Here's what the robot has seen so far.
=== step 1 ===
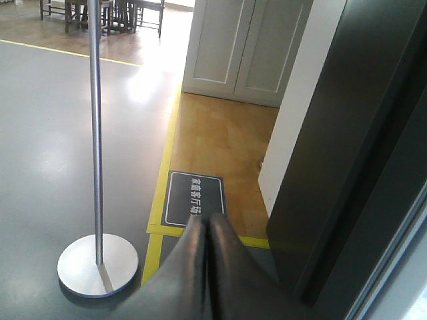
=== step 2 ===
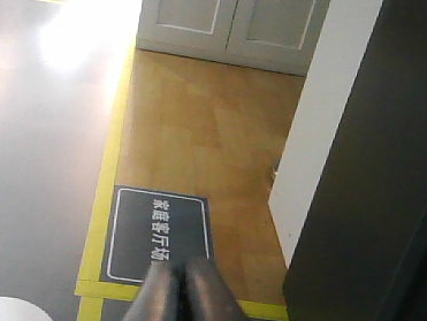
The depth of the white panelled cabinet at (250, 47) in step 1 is 3.0 meters.
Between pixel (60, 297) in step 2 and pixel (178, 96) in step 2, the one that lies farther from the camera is pixel (178, 96) in step 2.
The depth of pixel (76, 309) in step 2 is 1.4 meters.
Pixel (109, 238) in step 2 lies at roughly 1.7 meters from the camera.
